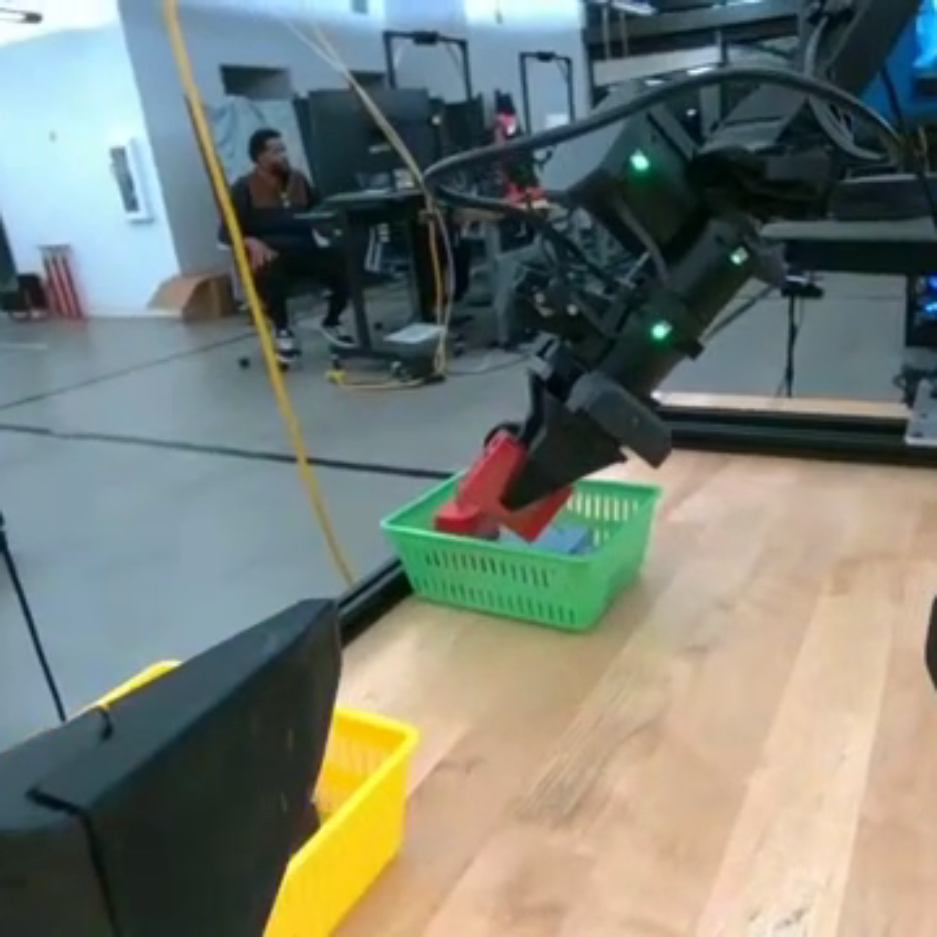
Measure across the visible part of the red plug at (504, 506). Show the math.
Actual size ≈ 5.7 cm
Endpoints: (464, 474), (538, 532)
Apparent size = sqrt((538 - 464)^2 + (532 - 474)^2) = 94 px
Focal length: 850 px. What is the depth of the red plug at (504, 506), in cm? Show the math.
Depth = focal length * actual size / apparent size = 850 * 5.7 / 94 = 51.5 cm
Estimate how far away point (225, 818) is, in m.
0.077
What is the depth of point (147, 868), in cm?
6.6
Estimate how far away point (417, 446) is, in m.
3.550
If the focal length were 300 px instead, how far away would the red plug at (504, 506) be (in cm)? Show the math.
Depth = focal length * actual size / apparent size = 300 * 5.7 / 94 = 18.2 cm
